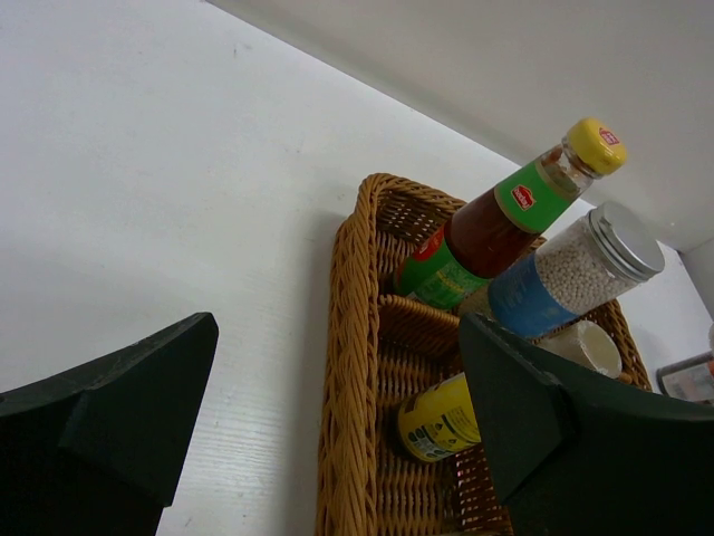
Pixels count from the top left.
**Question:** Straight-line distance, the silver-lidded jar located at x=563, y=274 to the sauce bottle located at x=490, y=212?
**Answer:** Approximately 78 millimetres.

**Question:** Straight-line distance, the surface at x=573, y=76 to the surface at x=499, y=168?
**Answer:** Approximately 141 millimetres.

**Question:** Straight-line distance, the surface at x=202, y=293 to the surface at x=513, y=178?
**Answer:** Approximately 212 millimetres.

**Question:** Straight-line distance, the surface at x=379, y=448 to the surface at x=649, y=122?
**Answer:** Approximately 596 millimetres.

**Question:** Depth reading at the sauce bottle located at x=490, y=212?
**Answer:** Approximately 270 millimetres.

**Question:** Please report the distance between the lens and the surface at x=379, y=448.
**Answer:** Approximately 289 millimetres.

